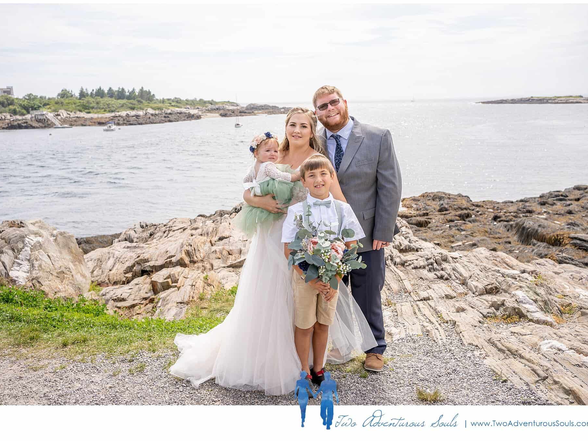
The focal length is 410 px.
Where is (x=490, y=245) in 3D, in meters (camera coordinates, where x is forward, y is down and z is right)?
(10.45, 0.65, 5.01)

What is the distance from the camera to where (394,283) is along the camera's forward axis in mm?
7423

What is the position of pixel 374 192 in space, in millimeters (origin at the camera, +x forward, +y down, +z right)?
(4333, -293, 853)

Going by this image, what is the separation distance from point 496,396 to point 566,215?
45.2 feet

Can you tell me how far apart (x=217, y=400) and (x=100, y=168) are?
41074mm

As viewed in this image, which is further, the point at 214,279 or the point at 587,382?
the point at 214,279

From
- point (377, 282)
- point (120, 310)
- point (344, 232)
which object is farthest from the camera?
point (120, 310)

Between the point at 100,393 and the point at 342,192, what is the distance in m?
3.25

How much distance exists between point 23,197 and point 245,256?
29.4 m

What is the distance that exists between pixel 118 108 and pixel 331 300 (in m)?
72.5

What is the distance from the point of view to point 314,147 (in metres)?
4.11

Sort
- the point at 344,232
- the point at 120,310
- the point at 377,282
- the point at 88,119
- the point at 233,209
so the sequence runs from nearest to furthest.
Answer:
the point at 344,232, the point at 377,282, the point at 120,310, the point at 233,209, the point at 88,119

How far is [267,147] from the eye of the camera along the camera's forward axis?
395 cm

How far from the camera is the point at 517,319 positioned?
5.85 m

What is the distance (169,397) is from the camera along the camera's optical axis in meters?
4.10

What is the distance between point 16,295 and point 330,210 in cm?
628

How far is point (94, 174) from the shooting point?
125ft

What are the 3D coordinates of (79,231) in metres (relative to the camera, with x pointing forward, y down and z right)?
(22.43, 0.61, -11.63)

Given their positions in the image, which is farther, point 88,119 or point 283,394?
point 88,119

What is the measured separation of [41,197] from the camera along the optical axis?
31272 mm

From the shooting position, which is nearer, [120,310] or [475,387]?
[475,387]

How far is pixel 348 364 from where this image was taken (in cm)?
463

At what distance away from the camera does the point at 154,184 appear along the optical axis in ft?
117
